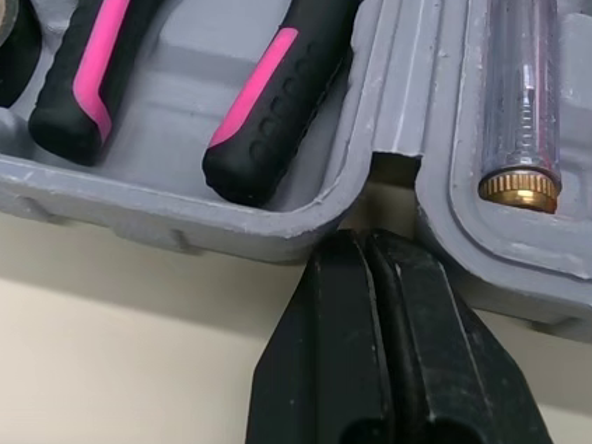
[INFO] lens-to-surface at (x=354, y=320) distance: 7.0 cm
[INFO] depth offset the surface at (x=557, y=31) relative to the surface at (x=333, y=327): 4.0 cm
[INFO] camera range to the surface at (x=377, y=90): 8.9 cm
[INFO] camera range to the surface at (x=342, y=51): 10.0 cm
